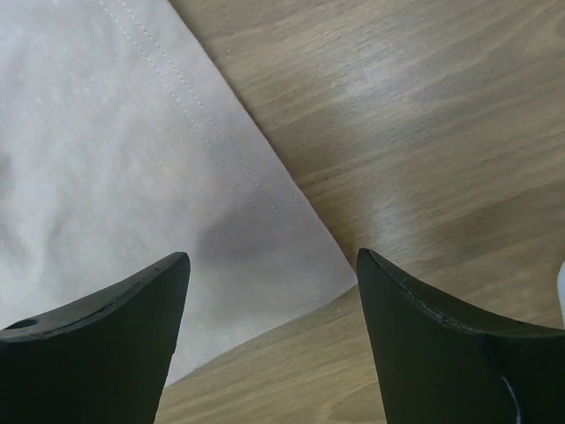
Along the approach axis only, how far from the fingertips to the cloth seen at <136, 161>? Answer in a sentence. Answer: Along the gripper's pointing direction, the cloth seen at <136, 161> lies ahead of the fingertips by 3.7 cm.
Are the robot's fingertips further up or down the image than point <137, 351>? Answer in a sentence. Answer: In the image, the robot's fingertips appear further up.
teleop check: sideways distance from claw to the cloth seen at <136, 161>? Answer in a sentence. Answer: The sideways correction needed to align the end effector with the cloth seen at <136, 161> is 6.0 cm left.
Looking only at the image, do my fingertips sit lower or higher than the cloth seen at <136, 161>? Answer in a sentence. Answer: In the image, the fingertips appear lower than the cloth seen at <136, 161>.
